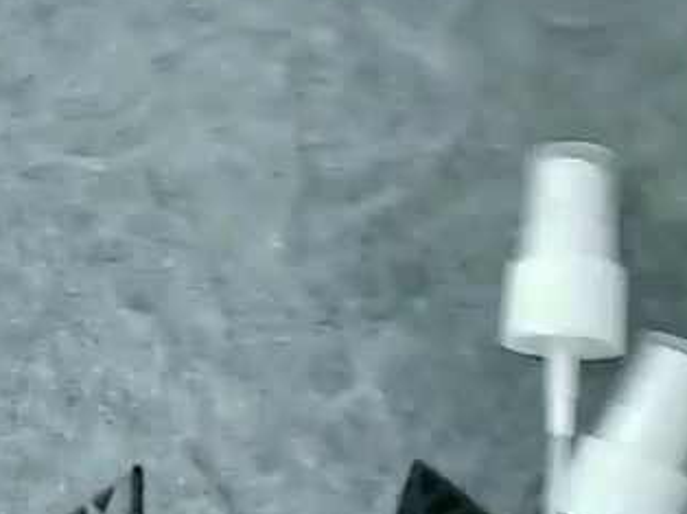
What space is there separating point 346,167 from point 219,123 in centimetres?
3.4

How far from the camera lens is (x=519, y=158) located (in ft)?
0.79

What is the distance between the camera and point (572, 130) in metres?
0.24

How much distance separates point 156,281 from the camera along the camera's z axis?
236 mm

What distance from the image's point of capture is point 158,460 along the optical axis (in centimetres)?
22.1

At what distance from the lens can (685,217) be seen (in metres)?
0.24

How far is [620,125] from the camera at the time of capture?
0.793 ft

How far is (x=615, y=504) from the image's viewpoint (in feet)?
0.60

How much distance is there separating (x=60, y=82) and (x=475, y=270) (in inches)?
4.73

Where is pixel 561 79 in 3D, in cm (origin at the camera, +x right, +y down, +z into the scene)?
(5.1, -4.1, 24.5)

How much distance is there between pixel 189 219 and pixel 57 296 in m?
0.04

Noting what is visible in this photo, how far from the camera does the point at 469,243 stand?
0.23 metres

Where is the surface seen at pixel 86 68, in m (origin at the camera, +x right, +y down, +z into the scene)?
(-0.068, -0.050, 0.262)
